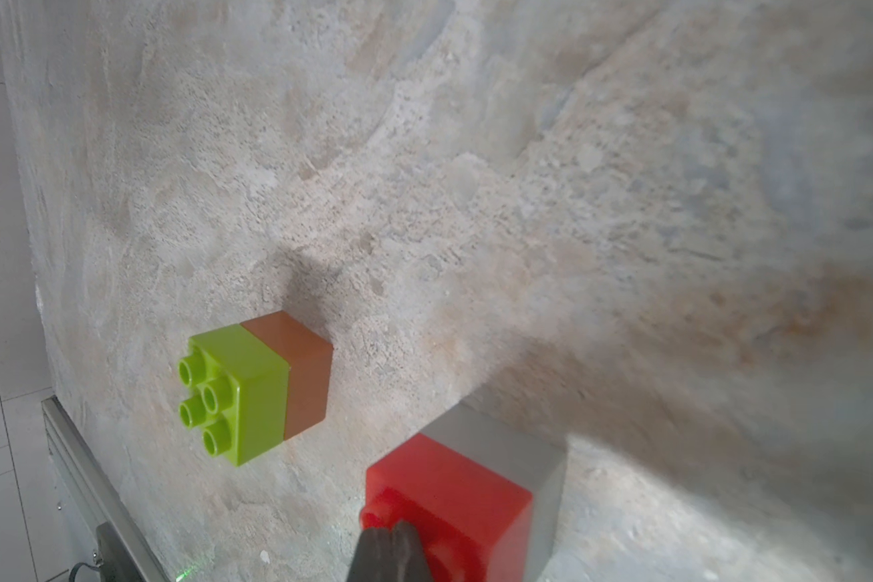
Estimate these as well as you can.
Query: For a straight-on approach to the red lego brick at column 466, row 510, what lateral and vertical repositioning does the gripper need first? Report lengths in mm. Roughly is fine.
Result: right by 15 mm, up by 11 mm
Query: From the fingertips, how would one move along the gripper's axes to arrive at the lime green brick at column 234, row 373? Report lengths in mm. Roughly is fine.
Result: left by 48 mm, up by 3 mm, forward by 51 mm
Query: What's the forward offset of the brown brick at column 309, row 354 from the fingertips along the tool axis? Report lengths in mm. Roughly is fine.
Result: 67 mm
Query: In which lateral direction, left or right, does the brown brick at column 309, row 354 sit relative to the gripper?
Result: left
